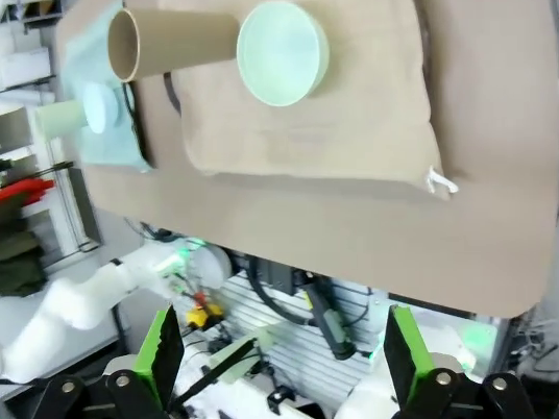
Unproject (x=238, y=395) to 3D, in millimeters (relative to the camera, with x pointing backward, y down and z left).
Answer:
(-1072, 576, 126)

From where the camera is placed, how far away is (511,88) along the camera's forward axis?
0.940 feet

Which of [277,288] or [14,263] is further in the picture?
[14,263]

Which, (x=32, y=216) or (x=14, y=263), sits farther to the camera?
(x=32, y=216)

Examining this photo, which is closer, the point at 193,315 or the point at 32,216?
the point at 193,315

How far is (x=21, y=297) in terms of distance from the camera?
3643 mm

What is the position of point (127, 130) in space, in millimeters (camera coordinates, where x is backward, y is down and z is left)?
(-759, -170, 326)

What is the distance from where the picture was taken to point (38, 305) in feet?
12.507

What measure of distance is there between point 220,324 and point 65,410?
3.435 feet

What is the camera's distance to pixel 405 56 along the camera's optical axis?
1.116 ft

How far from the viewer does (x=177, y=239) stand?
1.063 m

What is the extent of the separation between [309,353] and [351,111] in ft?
2.174

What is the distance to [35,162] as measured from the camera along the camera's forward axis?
3716 millimetres

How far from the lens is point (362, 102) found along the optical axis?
1.269 ft

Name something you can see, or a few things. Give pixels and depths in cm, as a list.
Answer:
- brown cup (164,40): 37.4 cm

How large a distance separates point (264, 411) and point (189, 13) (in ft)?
3.349

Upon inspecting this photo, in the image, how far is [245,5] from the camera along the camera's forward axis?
444mm

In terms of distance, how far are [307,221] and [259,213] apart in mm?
93
